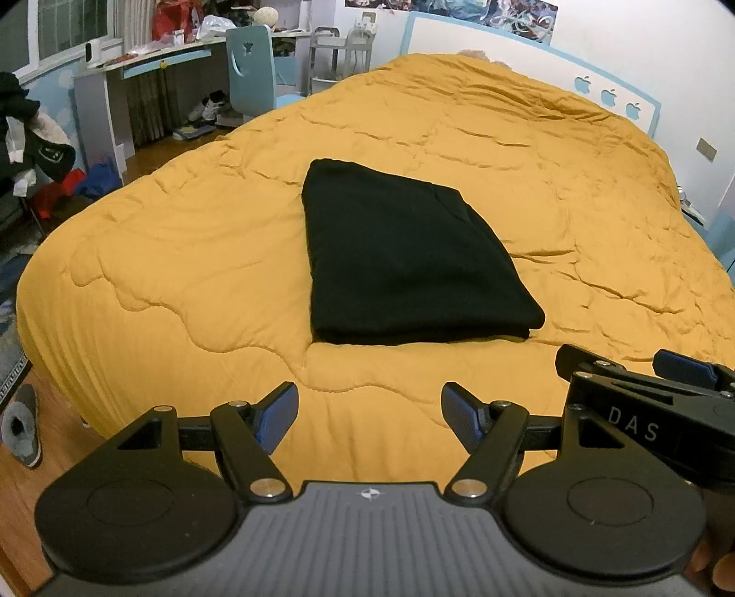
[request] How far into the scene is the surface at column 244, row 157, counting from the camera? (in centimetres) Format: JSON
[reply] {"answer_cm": 68}
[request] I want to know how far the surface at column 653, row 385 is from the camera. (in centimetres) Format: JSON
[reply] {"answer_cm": 12}
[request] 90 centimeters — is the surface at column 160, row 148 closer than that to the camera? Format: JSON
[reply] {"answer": false}
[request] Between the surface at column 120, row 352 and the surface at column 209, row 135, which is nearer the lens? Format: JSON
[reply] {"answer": "surface at column 120, row 352"}
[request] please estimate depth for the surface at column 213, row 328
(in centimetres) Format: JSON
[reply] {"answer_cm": 37}
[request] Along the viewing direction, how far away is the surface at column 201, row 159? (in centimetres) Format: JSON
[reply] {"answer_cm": 67}
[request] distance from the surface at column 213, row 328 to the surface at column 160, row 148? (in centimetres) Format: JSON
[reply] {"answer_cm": 265}
